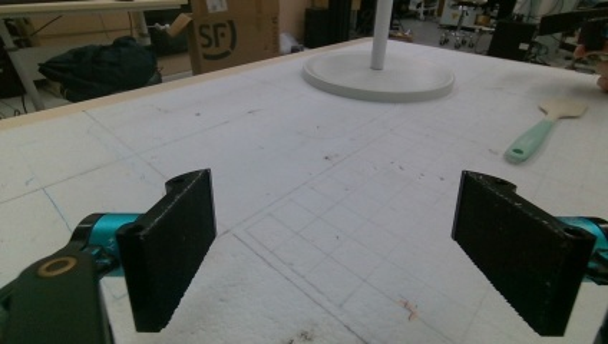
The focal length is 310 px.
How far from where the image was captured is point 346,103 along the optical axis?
35.6 cm

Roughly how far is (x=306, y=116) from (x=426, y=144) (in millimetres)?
121

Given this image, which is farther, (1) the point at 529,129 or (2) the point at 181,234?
(1) the point at 529,129

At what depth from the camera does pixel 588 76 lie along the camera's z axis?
484mm

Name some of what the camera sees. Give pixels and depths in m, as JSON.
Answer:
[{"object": "spatula", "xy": [541, 129], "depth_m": 0.307}]

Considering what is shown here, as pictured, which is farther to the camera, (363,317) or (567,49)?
(567,49)

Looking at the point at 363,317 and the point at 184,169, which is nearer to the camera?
the point at 363,317

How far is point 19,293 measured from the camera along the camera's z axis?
5.3cm

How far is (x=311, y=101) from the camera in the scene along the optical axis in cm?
35.9

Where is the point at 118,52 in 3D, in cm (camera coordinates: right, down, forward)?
(-58.7, -37.9, 98.1)

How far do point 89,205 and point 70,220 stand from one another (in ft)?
0.048

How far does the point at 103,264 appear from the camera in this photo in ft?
0.222

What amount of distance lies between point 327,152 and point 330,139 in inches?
0.96

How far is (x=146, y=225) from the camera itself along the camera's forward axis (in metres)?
0.067

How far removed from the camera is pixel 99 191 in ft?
0.678

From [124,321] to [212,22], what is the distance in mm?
1856

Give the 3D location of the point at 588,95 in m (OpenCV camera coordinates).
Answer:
(0.375, -0.099, 0.404)

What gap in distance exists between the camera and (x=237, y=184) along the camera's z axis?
0.719 ft
